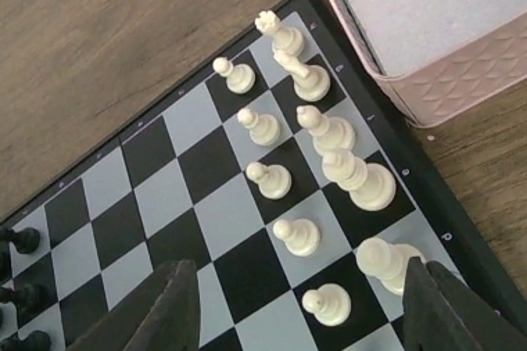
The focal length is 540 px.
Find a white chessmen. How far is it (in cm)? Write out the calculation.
Position in the image: (240, 76)
Endpoints: (223, 57), (248, 89)
Span in pixels = sqrt((248 - 223)^2 + (89 - 57)^2) = 41 px
Physical span: about 2.2 cm
Distance from the camera = focal length * physical span / span in pixels = 540 * 2.2 / 41 = 29.0 cm
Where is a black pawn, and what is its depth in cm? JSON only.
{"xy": [33, 347], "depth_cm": 27.5}
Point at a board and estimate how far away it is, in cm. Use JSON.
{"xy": [162, 192], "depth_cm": 28.6}
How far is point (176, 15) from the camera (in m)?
0.363
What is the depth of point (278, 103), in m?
0.273
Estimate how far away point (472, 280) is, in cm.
19.8
